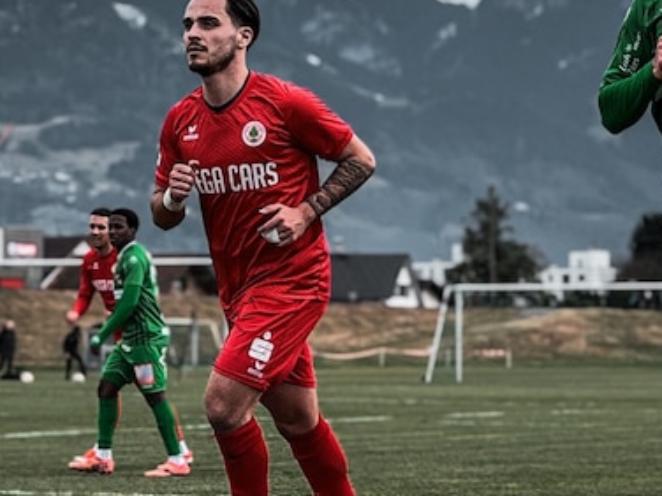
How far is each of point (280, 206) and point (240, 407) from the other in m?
0.72

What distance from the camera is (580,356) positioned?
258ft

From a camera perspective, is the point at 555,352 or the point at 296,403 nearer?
the point at 296,403

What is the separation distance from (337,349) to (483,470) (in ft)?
202

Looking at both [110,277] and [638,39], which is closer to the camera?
[638,39]

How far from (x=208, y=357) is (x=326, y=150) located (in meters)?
56.8

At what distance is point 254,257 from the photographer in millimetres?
7810

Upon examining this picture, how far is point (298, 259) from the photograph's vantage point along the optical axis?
308 inches

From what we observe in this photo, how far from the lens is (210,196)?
7.77 m

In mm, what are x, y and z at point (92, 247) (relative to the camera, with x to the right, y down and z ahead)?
(-1881, -7, 17073)

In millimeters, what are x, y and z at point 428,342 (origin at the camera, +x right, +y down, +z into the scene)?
(3510, 3385, 77901)

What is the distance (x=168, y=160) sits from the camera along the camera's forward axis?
791 centimetres

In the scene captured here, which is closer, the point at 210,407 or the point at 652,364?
the point at 210,407

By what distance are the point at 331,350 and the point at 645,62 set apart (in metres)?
69.4

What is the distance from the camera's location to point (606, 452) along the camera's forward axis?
60.3ft

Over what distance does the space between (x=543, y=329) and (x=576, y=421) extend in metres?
54.0

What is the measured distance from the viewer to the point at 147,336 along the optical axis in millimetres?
16667

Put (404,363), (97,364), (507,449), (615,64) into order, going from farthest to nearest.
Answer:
(404,363) → (97,364) → (507,449) → (615,64)

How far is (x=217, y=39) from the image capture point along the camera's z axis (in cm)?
773

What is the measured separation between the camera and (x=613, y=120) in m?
7.12

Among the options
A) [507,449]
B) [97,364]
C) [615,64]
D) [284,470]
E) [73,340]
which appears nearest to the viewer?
[615,64]

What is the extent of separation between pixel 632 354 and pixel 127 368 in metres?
64.1

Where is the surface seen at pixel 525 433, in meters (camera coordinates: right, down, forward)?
(2.01, 1.92, 22.42)
